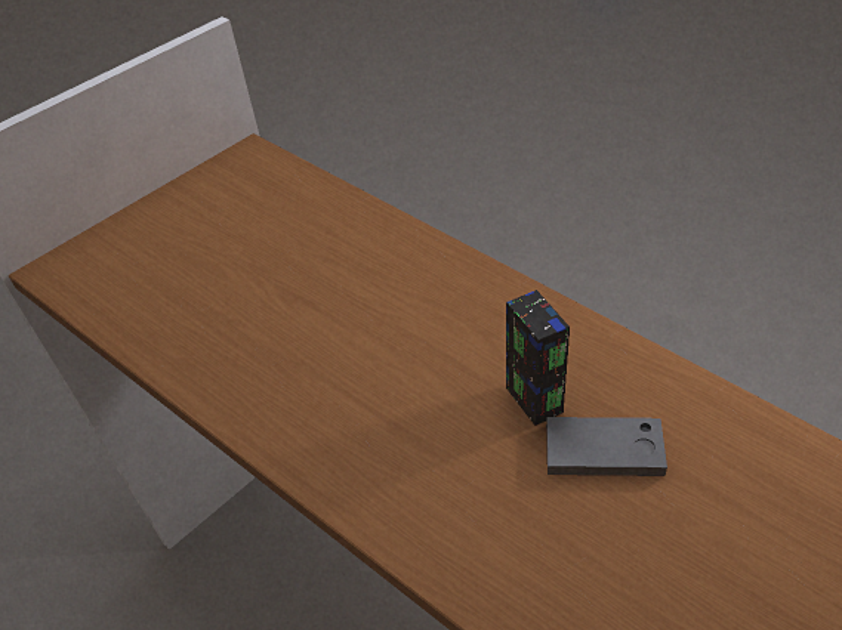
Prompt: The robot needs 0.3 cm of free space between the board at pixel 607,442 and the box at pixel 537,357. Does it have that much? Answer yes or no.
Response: Yes

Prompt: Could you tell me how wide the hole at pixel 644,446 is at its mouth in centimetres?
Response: 2.7 cm

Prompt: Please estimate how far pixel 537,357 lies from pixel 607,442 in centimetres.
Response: 15.2 cm

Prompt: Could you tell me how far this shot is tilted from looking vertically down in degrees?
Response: 46 degrees

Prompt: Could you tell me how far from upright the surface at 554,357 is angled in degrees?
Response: 0 degrees

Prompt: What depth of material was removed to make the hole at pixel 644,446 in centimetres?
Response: 0.3 cm

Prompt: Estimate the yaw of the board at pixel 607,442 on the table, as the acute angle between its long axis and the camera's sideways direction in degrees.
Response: 5 degrees

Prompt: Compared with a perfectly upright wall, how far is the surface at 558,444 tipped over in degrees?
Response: 90 degrees

